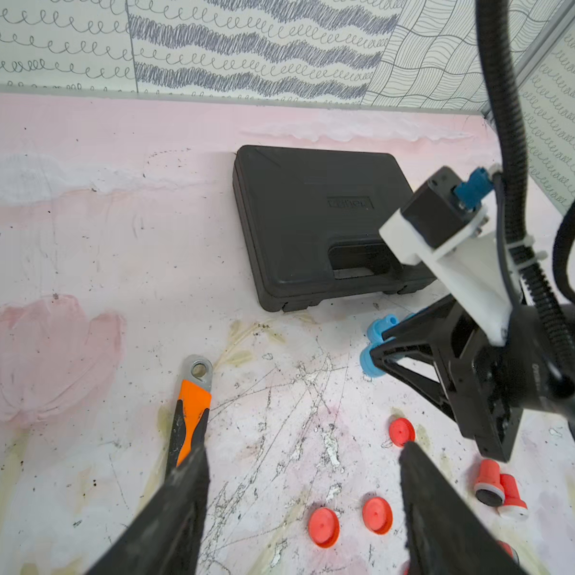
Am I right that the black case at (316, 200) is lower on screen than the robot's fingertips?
Nope.
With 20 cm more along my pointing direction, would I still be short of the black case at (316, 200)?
Yep
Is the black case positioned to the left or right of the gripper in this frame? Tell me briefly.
Hmm, right.
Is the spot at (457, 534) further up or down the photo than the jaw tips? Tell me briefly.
The spot at (457, 534) is further down in the photo.
